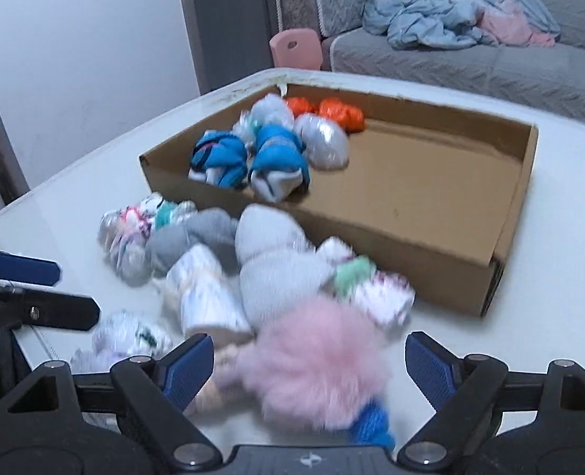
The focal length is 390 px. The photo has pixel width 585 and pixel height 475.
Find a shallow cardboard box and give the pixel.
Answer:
[513, 205]

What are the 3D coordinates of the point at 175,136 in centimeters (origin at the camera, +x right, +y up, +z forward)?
(-11.9, 10.2, 37.7)

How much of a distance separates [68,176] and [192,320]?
0.42 m

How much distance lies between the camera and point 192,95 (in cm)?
163.6

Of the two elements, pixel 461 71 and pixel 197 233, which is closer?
pixel 197 233

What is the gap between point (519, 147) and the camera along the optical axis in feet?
1.14

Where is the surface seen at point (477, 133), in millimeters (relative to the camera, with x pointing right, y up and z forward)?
(196, 112, 373)

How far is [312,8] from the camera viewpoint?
4.288ft

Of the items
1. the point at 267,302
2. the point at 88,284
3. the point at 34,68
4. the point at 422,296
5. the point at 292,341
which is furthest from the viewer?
the point at 34,68

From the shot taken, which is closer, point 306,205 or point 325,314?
point 325,314

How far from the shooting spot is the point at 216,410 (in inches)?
7.85

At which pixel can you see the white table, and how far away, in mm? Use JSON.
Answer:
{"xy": [576, 311], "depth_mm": 210}

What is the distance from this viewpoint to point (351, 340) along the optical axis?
159mm

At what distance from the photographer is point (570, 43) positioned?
1.17m

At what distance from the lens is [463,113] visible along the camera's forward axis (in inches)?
14.63

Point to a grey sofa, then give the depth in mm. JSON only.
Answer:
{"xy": [496, 64], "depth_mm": 1038}

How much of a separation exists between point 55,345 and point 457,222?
327 millimetres

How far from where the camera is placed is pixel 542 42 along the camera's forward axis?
1.15m

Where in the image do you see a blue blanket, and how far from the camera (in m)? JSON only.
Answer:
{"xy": [454, 2], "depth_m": 1.137}

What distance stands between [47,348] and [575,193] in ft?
1.60

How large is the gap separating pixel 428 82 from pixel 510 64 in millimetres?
294
